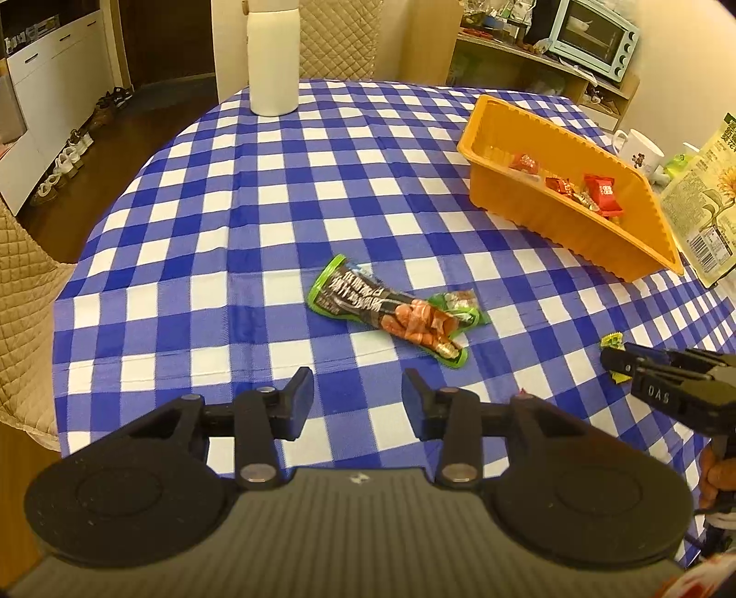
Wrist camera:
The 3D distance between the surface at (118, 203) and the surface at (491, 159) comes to 45.0 cm.
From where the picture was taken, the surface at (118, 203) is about 29.0 cm away.
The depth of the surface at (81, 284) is 22.4 cm.
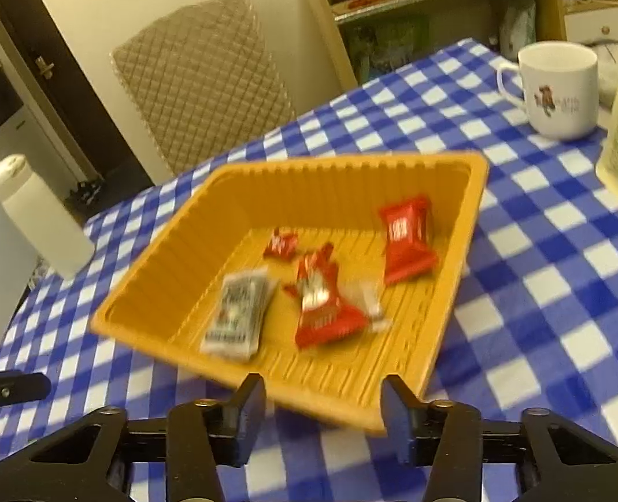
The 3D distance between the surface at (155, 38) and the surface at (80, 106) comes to 216.9 cm.
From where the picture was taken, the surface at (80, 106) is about 275.8 cm away.
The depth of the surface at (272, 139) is 60.0 cm.
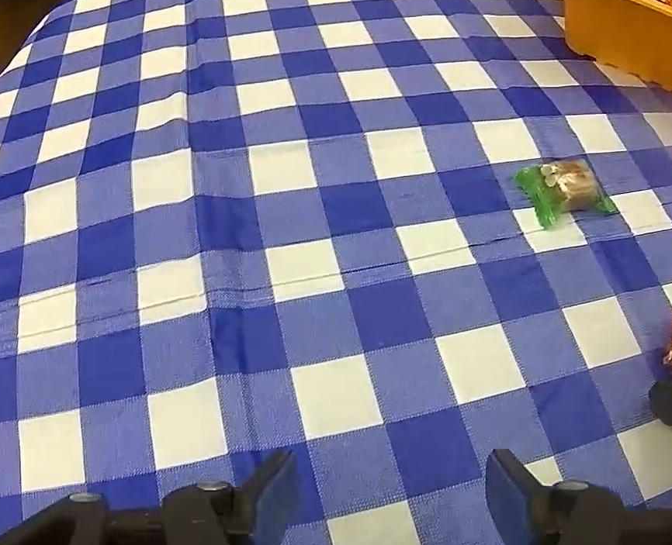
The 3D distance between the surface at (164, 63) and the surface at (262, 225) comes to 14.7 cm.
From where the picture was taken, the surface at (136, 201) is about 24.3 cm away.
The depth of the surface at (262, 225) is 24.5 cm.
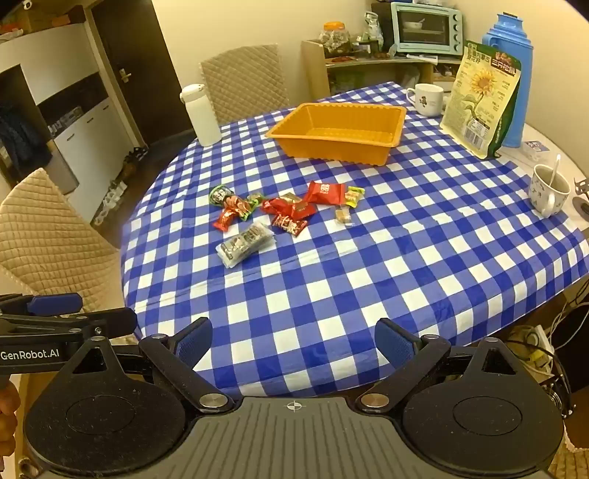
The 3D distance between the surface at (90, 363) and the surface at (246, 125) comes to 83.5 cm.
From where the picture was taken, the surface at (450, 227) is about 37.6 cm away.
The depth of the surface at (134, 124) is 268.9 cm.
